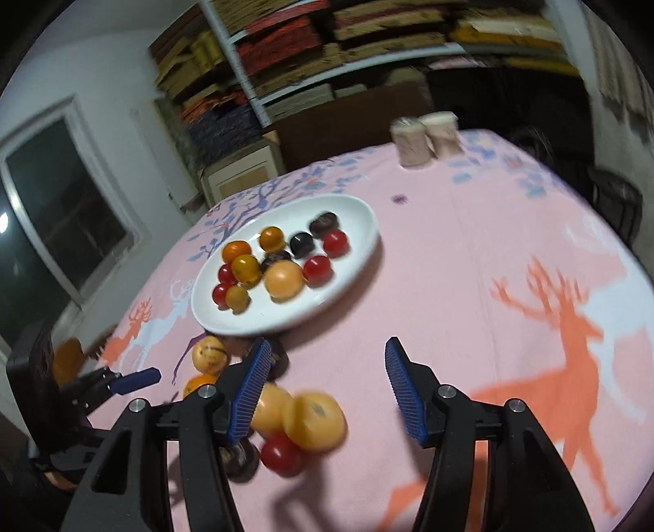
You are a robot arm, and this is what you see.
depth of point <509, 208>
In millimeters, please.
Answer: 245
Depth order question: does point <346, 478> come after point <491, 191> going away from the camera?
Answer: Nope
how far is it point <509, 208> to point <120, 241>
In millimeters, please.
Answer: 1728
Can you tell how far point <464, 151> is from the camera? In millimeters, please.
Answer: 412
